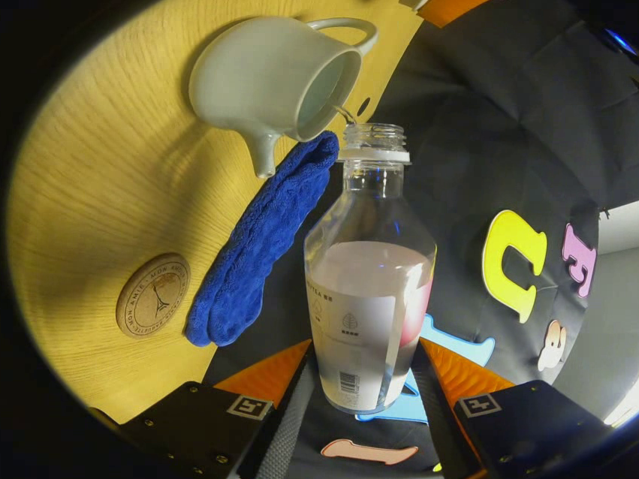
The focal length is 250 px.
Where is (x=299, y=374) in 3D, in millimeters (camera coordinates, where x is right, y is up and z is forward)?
(-12, -70, 95)

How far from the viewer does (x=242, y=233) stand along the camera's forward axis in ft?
0.949

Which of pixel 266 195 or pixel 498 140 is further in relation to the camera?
pixel 498 140

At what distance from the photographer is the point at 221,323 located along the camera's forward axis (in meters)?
0.282

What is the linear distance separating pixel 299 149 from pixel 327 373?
0.995ft

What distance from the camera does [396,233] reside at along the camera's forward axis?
8.3cm

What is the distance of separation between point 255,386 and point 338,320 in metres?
0.051

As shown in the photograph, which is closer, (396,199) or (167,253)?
(396,199)

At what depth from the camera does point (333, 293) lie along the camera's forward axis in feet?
0.273

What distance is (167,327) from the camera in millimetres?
218

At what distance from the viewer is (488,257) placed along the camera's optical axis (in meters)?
0.558

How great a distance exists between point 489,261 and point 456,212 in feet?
0.638

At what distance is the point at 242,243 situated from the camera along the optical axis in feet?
0.964

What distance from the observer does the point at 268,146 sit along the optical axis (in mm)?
111

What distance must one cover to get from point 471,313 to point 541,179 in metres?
0.596

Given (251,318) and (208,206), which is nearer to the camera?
(208,206)

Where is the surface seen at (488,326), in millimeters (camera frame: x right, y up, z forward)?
(475, -294, 526)
